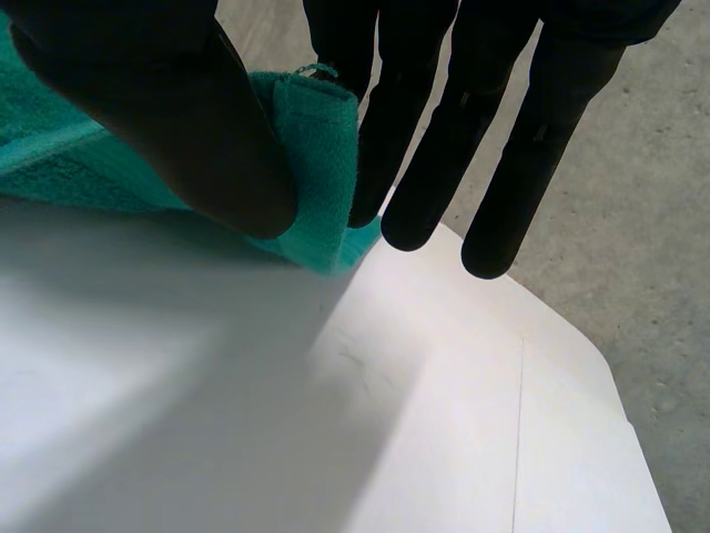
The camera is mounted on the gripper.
How far from the camera would you say point (455, 159) is?

Estimated at 5.0 inches.

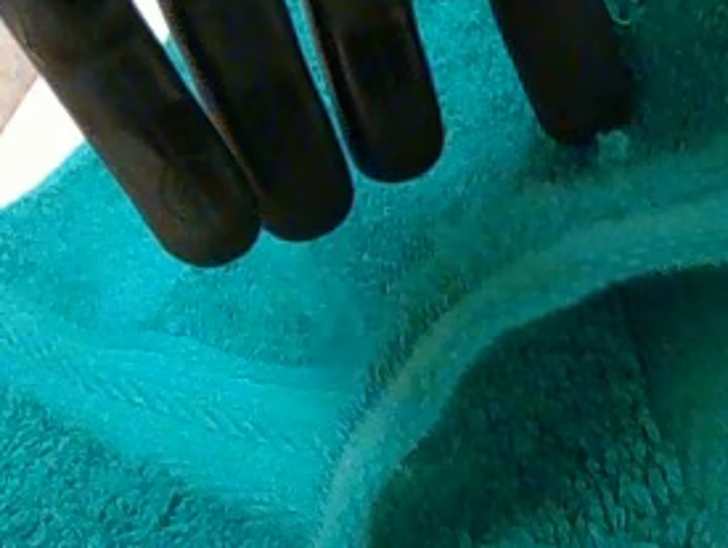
How far from the camera would you say point (9, 176) is?

Estimated at 20.2 inches.

